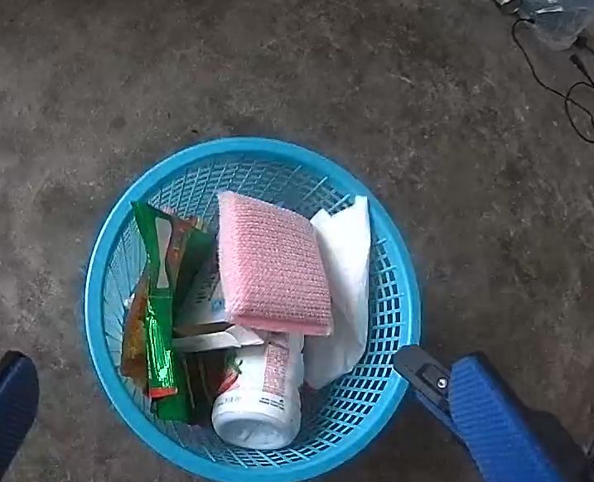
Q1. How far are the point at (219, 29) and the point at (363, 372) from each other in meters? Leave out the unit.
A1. 0.494

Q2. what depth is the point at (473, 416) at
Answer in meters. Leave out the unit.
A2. 0.105

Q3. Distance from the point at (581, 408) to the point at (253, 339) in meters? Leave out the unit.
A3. 0.706

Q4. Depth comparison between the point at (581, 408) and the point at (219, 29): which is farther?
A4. point at (581, 408)

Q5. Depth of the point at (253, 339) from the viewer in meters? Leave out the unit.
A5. 0.353

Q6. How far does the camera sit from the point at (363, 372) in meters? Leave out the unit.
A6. 0.417

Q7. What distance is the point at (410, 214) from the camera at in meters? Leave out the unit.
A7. 0.699

